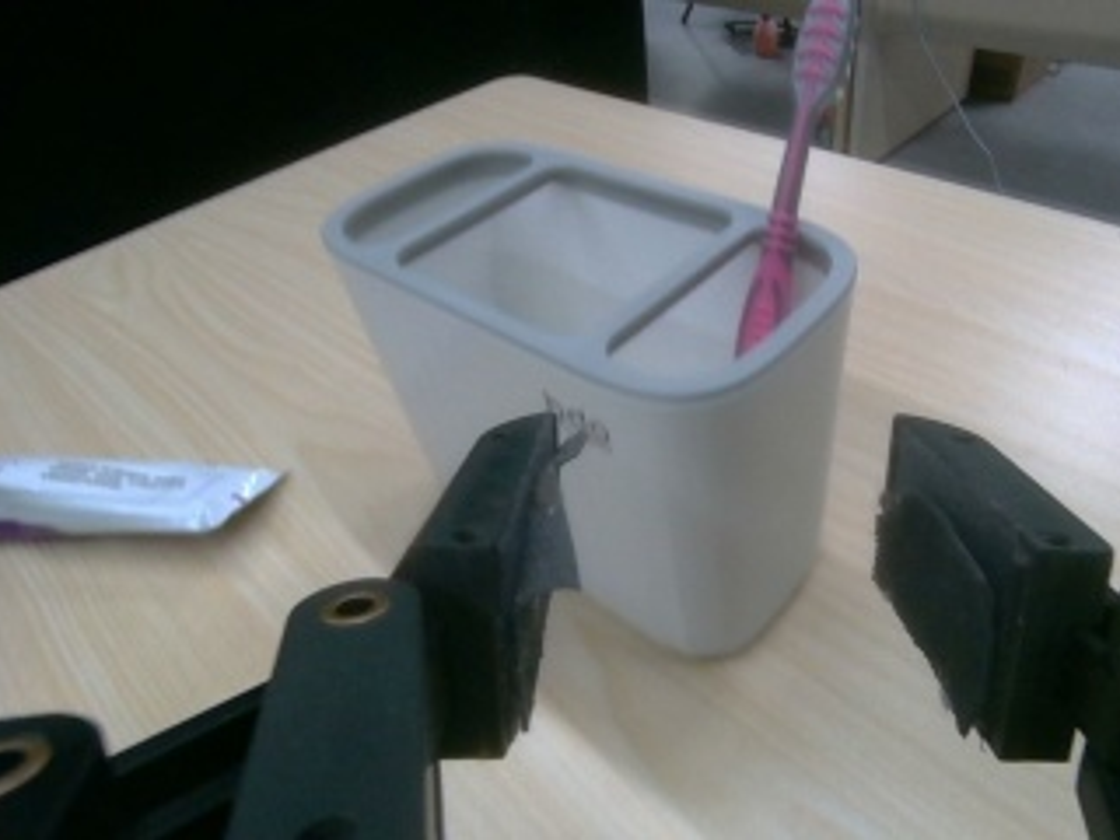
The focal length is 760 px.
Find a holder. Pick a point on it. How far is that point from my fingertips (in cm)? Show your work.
Where the fingertips would meet: at (713, 463), depth ≈ 11.2 cm
Holder: at (614, 383), depth ≈ 16.0 cm
Ahead = object depth − fingertip depth = 16.0 − 11.2 = 4.8 cm
Right of the fingertips ≈ -1.7 cm
Down from the fingertips ≈ -1.4 cm
Distance = √(ahead² + right² + down²) = √(4.8² + (-1.7)² + (-1.4)²) = 5.3 cm
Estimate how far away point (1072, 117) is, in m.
1.910
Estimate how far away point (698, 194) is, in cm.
21.8
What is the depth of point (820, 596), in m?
0.246
